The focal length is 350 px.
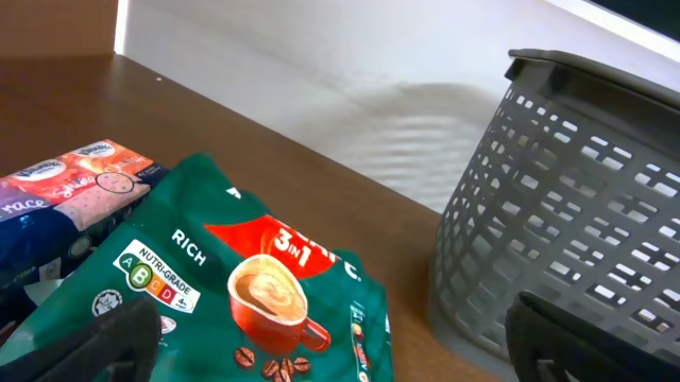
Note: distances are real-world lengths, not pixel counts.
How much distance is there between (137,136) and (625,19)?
689 millimetres

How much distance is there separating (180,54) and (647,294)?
28.52 inches

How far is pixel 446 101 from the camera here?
56.1cm

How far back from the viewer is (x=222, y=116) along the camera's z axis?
24.00 inches

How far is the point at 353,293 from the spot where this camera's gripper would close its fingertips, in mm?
183

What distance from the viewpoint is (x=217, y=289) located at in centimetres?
19.7

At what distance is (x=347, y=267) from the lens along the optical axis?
28.2 centimetres

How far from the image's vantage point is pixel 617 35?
0.479m

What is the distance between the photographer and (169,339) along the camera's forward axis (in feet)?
0.524

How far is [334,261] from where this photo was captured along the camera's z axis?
0.895 ft

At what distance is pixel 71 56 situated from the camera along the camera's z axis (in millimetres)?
570

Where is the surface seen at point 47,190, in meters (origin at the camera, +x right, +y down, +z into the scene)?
(-0.210, -0.001, 0.243)

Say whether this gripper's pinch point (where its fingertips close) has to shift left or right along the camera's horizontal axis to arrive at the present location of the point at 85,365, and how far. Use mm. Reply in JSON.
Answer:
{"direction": "left", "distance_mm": 48}

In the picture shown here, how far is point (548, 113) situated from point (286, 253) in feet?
0.712

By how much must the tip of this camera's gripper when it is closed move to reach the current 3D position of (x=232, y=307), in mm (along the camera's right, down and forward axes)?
(-60, 31, 97)

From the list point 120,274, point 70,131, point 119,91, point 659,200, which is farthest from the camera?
point 119,91

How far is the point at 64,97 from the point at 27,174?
0.276 meters

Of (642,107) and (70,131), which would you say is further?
(70,131)

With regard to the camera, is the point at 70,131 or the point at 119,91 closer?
the point at 70,131

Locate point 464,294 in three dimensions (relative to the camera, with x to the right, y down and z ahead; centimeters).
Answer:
(11.4, 9.5, 31.7)

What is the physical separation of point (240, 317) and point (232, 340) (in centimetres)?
1.5

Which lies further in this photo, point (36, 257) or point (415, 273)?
point (415, 273)

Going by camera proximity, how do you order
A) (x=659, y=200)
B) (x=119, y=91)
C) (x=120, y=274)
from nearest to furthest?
1. (x=120, y=274)
2. (x=659, y=200)
3. (x=119, y=91)

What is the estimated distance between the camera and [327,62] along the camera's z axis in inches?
22.78

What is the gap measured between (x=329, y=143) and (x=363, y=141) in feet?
0.208

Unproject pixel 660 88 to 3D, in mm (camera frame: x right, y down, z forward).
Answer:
(178, -58, 191)

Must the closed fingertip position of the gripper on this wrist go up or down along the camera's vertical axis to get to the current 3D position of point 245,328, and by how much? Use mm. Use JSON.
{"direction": "down", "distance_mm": 41}
